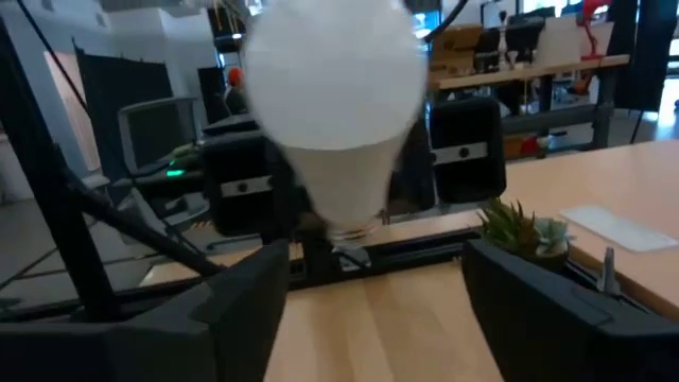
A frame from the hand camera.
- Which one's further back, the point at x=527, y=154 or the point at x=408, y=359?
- The point at x=527, y=154.
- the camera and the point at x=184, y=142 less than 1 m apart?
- No.
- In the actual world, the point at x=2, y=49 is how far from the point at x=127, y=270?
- 2.32 m.
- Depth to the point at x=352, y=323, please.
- 0.48 m.
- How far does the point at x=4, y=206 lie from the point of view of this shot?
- 4.35 m.
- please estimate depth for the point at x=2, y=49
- 0.44 m.
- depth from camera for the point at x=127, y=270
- 2.37 m.
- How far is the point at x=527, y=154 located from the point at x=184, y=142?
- 2.18 m.
